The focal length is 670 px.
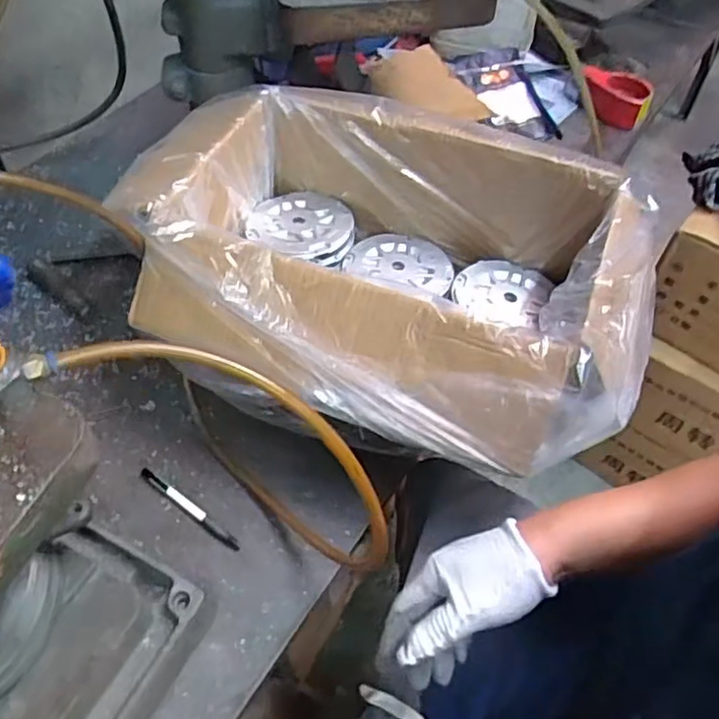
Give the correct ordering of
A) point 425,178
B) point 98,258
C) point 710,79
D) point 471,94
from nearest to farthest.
point 425,178, point 98,258, point 471,94, point 710,79

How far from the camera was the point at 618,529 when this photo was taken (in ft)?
1.562

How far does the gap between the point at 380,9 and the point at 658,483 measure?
0.587m

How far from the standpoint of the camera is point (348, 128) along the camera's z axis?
781 mm

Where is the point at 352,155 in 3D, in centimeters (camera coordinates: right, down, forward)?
(-0.8, -24.8, 80.0)

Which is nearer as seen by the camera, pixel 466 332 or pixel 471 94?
pixel 466 332

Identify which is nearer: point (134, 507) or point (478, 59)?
point (134, 507)

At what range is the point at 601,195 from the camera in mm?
717

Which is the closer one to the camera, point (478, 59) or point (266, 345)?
point (266, 345)

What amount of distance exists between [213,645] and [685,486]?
43.1cm

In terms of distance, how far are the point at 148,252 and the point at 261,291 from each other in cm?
14.3

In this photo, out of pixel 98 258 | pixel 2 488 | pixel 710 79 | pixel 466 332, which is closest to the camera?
pixel 2 488

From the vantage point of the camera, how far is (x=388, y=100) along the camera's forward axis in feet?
2.499

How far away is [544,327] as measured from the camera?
24.49 inches

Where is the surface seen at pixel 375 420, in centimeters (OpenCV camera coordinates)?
(1.4, 5.6, 61.8)

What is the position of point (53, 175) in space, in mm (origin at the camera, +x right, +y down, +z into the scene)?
(-483, -290, 1034)

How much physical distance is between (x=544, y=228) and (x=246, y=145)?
36.6 cm

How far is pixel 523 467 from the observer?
1.940 feet

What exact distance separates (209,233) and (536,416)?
35.1cm

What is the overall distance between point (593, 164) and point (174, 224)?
1.460 ft

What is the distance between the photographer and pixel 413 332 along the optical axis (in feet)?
1.976

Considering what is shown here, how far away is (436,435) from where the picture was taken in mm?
604

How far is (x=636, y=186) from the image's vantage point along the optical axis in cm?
208.8
